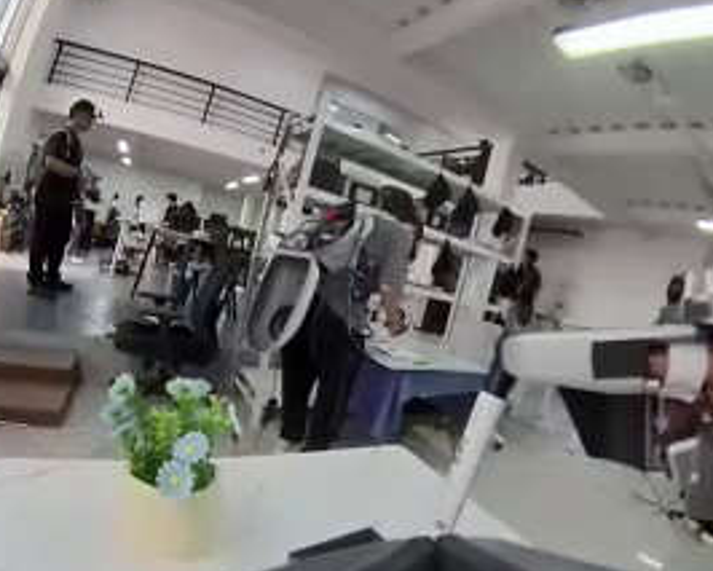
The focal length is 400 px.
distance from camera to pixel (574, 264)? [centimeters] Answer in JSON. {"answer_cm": 501.1}
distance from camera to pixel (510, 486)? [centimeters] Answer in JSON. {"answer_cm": 218.9}
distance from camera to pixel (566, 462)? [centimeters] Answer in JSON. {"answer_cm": 270.4}
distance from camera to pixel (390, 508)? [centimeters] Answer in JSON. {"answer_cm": 55.2}
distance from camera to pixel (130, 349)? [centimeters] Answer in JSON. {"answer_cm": 205.1}
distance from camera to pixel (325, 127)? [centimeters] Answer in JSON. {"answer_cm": 239.7}
